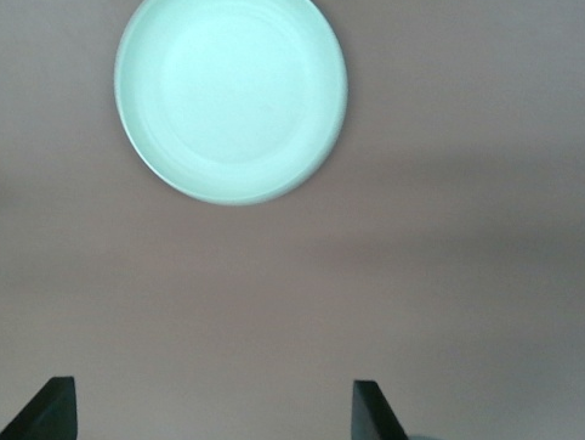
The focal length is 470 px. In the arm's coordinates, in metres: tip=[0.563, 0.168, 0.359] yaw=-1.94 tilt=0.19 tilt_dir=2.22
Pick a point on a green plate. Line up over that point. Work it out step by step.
Green plate: pixel (231, 71)
Going straight down, the gripper lands at: (268, 186)
Gap right in the image ~ -0.039 m
Gap up in the image ~ 0.117 m
Image right, in the arm's axes = (cos(yaw), sin(yaw)) = (cos(-1.94), sin(-1.94)) = (-0.361, -0.933)
Image up, in the arm's axes = (-sin(yaw), cos(yaw)) = (0.933, -0.361)
Move = gap right * image right + gap up * image up = -0.039 * (-0.361, -0.933) + 0.117 * (0.933, -0.361) = (0.123, -0.006) m
Goal = tip + move = (0.563, 0.168) + (0.123, -0.006) = (0.686, 0.162) m
Distance to move = sqrt(0.123**2 + (-0.006)**2) = 0.123 m
Lined up to begin with (within 0.02 m)? 0.123 >= 0.02, so no
